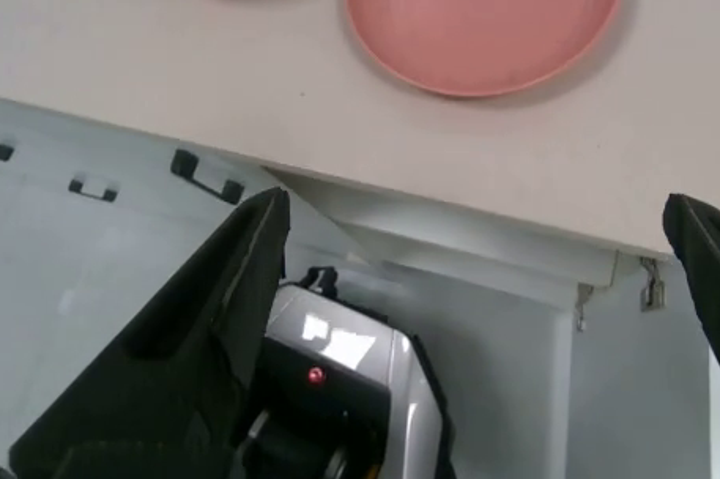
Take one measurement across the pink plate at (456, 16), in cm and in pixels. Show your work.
Actual span ≈ 16.6 cm
Edge pixels: (350, 16), (612, 16)
Span in the image = 612 − 350 = 262 px
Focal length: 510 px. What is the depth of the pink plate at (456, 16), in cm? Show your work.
Distance from the camera = focal length × actual span ÷ span in the image = 510 × 16.6 ÷ 262 = 32.3 cm
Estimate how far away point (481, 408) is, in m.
1.004
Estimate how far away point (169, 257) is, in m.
1.195
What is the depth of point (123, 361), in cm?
7.1
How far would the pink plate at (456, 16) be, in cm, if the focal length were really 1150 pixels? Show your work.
Distance from the camera = focal length × actual span ÷ span in the image = 1150 × 16.6 ÷ 262 = 72.9 cm
